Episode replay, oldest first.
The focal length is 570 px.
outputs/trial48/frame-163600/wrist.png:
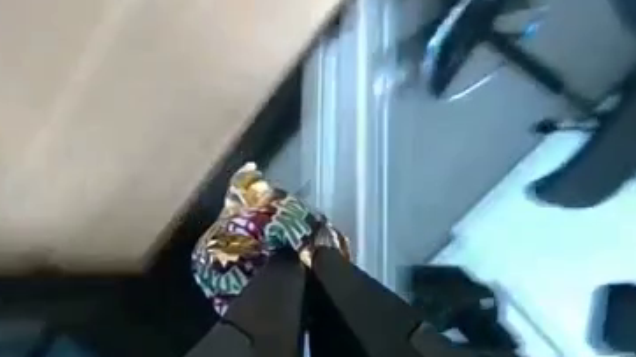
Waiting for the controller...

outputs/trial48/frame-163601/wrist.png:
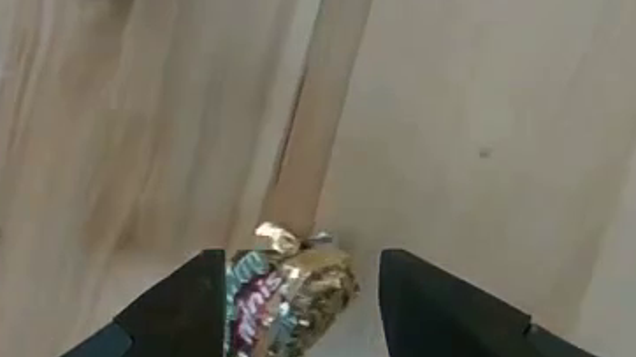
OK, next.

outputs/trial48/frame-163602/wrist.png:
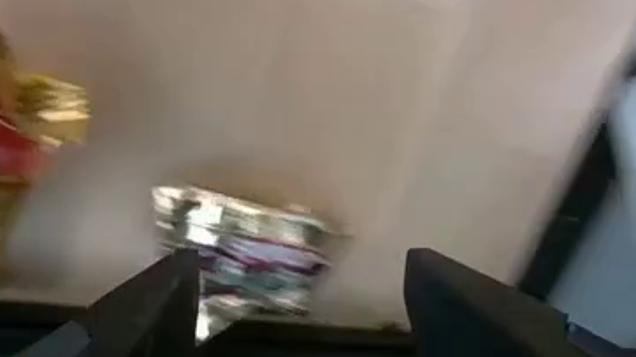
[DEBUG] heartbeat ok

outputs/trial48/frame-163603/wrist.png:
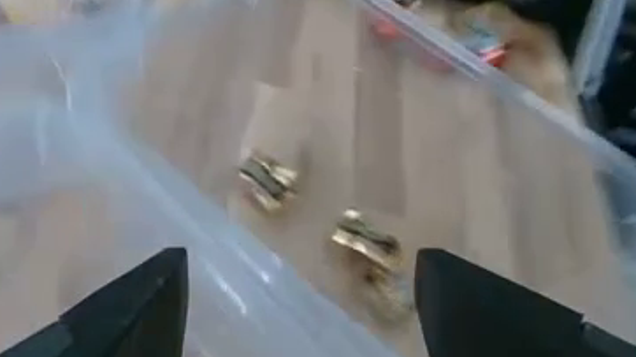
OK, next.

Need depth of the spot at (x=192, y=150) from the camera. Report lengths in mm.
412 mm.
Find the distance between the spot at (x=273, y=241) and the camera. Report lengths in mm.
386 mm.
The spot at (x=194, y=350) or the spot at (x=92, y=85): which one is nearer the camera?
The spot at (x=92, y=85).
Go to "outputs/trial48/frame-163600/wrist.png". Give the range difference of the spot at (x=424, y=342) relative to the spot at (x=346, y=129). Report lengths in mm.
-79 mm.
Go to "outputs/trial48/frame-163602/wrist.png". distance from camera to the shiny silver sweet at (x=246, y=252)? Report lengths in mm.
147 mm.
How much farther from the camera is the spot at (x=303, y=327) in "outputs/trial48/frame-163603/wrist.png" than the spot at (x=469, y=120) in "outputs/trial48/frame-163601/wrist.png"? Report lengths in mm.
54 mm.
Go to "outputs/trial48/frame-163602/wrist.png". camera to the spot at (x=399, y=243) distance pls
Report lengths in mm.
168 mm.
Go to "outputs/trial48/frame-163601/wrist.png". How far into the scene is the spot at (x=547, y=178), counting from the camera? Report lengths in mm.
150 mm.
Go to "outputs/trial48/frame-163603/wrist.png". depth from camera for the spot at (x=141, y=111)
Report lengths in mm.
418 mm.
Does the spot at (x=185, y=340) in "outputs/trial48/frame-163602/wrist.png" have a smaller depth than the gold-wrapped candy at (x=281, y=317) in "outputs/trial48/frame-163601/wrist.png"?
Yes.
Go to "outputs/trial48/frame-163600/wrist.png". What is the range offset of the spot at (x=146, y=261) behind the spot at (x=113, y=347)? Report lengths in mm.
29 mm.
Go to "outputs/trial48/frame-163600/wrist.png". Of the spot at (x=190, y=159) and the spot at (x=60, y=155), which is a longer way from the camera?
The spot at (x=190, y=159).
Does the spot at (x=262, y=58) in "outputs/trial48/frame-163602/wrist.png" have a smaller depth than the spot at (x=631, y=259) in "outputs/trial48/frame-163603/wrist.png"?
Yes.
